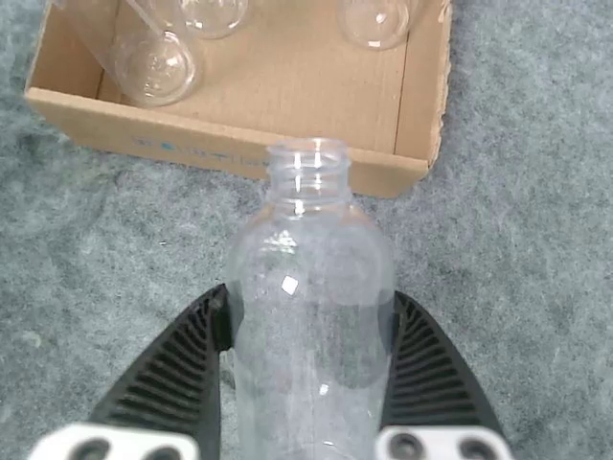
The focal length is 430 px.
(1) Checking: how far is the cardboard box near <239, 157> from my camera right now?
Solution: about 18.6 cm
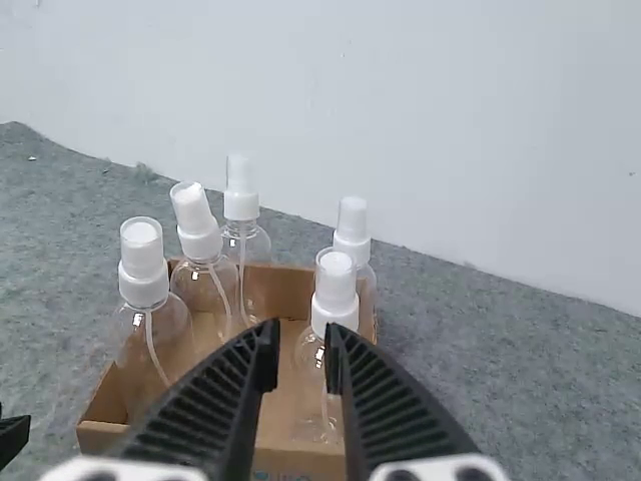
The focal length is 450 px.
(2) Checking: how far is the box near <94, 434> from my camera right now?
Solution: about 22.2 cm
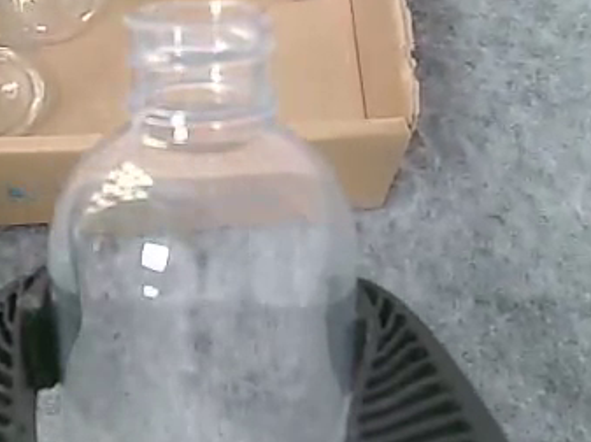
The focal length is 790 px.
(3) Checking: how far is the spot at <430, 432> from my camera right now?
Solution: about 9.9 cm
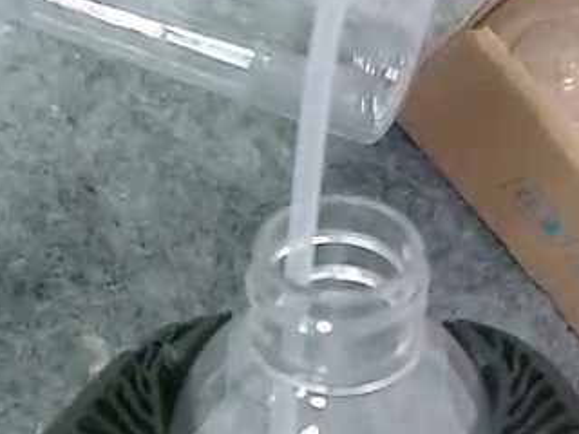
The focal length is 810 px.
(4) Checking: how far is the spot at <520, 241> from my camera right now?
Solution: about 19.8 cm
